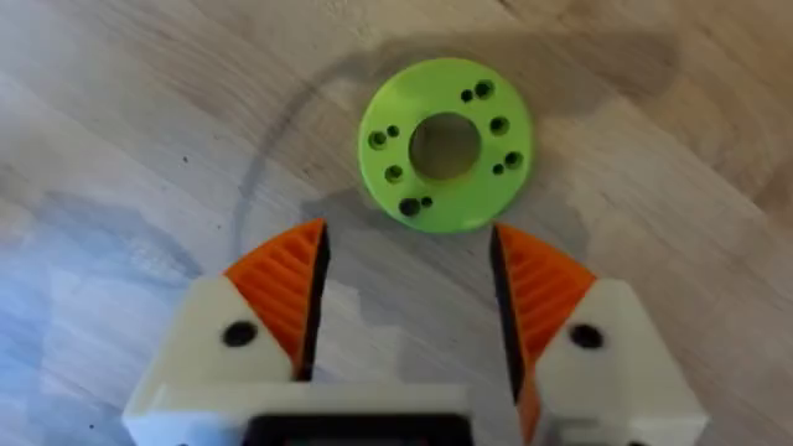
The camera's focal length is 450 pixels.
Query: Would the green disc seen at (452, 88) make it through a 6cm-wide passage?
A) No
B) Yes
Result: A)
